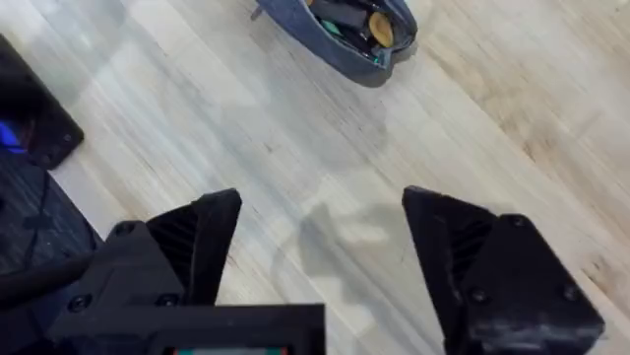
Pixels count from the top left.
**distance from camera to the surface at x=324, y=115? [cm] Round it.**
43 centimetres.

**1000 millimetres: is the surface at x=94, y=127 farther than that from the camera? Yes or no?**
No.

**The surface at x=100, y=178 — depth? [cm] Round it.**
46 centimetres.

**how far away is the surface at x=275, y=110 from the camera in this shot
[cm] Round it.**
44 centimetres.

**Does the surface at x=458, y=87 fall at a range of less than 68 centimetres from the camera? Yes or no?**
Yes.

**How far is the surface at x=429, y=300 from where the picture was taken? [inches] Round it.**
16 inches.

